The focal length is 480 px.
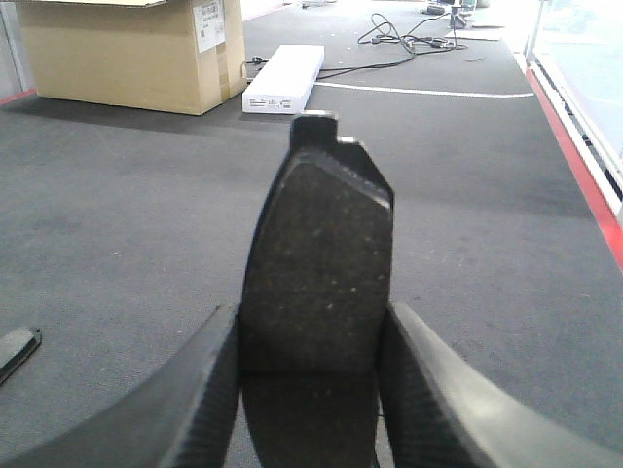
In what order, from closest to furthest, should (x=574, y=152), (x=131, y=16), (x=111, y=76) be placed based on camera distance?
(x=574, y=152) < (x=131, y=16) < (x=111, y=76)

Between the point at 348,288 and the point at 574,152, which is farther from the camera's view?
the point at 574,152

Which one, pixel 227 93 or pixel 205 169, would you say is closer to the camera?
pixel 205 169

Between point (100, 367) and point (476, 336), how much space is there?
362mm

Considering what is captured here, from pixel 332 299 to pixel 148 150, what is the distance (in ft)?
2.848

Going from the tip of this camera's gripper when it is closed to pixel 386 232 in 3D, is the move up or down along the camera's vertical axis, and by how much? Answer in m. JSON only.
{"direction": "up", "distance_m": 0.027}

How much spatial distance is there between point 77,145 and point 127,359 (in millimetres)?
616

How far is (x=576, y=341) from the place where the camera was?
0.475m

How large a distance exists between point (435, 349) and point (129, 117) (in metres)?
1.105

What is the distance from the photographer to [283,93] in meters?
1.097

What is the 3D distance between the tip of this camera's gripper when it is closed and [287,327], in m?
0.006

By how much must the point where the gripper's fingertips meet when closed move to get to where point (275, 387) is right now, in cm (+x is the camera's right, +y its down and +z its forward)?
(-0.9, 1.4, 0.6)

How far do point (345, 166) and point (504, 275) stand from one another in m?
0.511

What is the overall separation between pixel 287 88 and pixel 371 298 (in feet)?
3.462

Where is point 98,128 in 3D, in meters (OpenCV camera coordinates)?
(-0.445, -0.191, 1.025)

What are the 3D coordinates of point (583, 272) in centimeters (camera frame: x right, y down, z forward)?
(32.6, 6.4, 57.7)

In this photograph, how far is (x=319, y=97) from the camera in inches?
48.28

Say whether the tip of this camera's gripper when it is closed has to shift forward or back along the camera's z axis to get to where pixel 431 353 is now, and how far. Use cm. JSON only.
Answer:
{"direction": "back", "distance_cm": 2.9}

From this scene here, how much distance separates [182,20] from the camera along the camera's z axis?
0.993m

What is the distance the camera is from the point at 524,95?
1.226 metres

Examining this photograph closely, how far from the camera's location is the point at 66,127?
3.367ft

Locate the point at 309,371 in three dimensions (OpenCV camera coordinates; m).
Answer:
(0.000, 0.040, 0.125)

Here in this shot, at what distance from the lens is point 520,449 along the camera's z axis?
6.2 cm

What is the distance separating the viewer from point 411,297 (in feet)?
1.753

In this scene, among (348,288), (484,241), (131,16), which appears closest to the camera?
(348,288)

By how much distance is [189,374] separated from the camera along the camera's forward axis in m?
0.083

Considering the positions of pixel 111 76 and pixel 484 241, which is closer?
pixel 484 241
